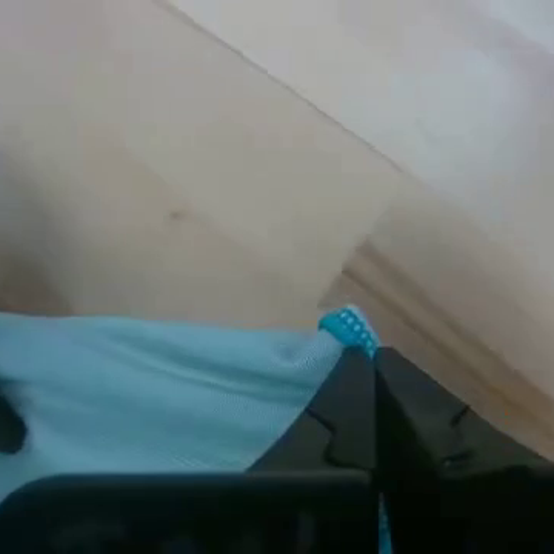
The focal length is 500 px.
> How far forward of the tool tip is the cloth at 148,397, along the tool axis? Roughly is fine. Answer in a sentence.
Along where the gripper points, the separation between its tips and the cloth at 148,397 is 3cm.
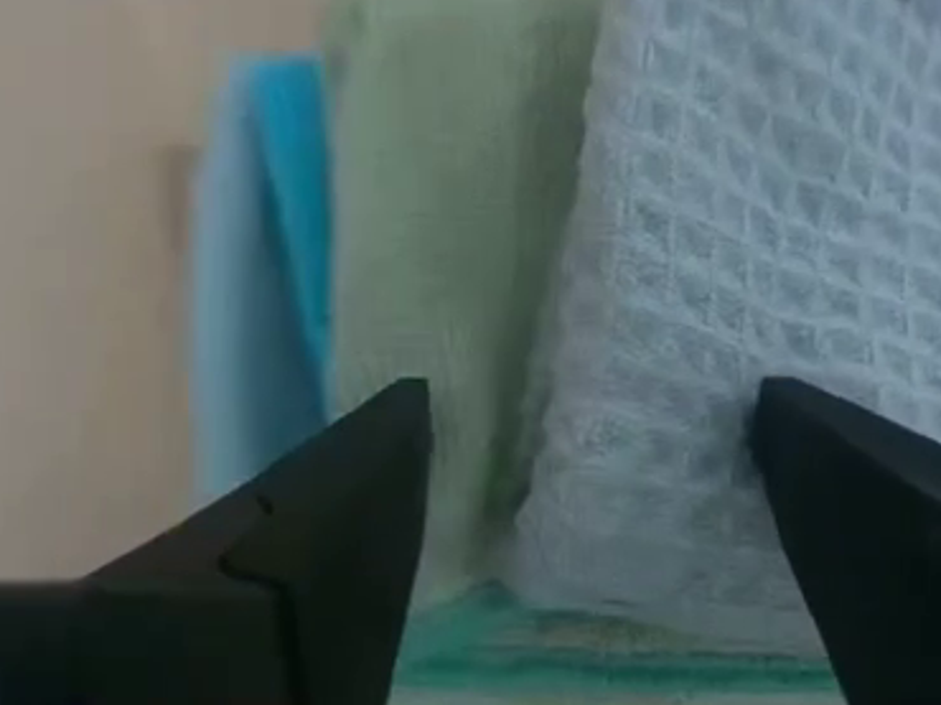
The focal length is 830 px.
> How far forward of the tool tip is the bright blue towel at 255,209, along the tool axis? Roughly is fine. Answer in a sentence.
Along where the gripper points, the separation between its tips and the bright blue towel at 255,209 is 4cm.
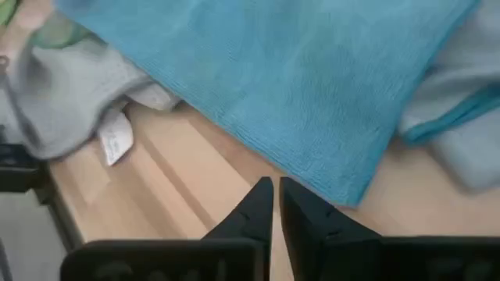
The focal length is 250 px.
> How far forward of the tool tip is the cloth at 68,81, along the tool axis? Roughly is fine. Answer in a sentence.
Along where the gripper points, the separation between its tips and the cloth at 68,81 is 17cm.
